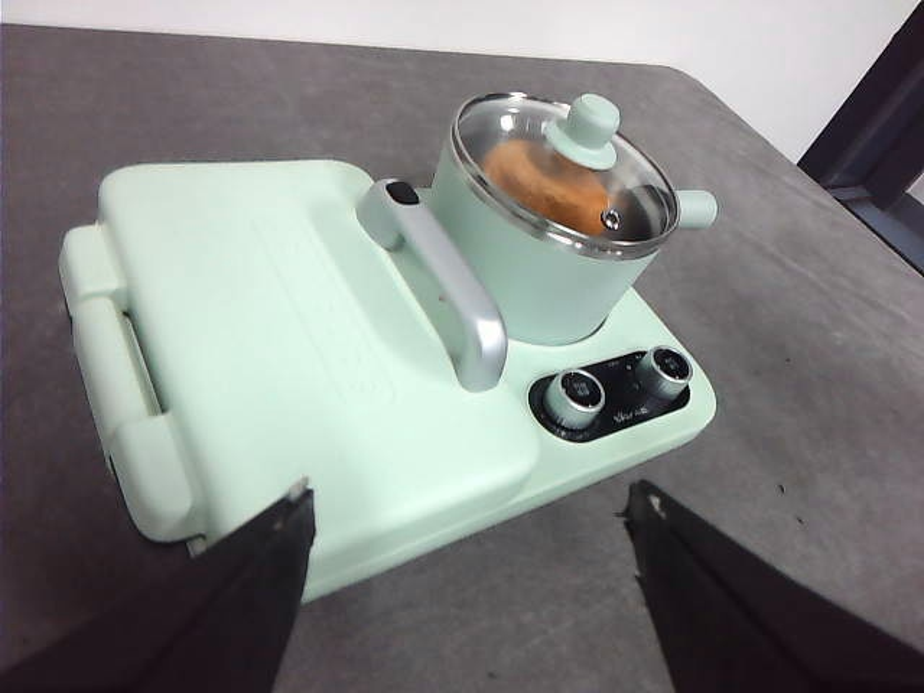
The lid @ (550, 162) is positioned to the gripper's right.
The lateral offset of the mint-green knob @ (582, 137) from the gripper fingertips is 66 mm right.
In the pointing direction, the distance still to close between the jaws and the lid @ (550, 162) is 324 mm.
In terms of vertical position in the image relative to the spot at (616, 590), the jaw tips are further up.
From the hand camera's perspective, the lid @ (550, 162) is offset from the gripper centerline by 35 mm up.
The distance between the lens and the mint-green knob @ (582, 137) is 402 mm.
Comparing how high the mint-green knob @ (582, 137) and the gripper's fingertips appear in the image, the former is higher.
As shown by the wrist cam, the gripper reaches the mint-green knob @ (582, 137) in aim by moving up.
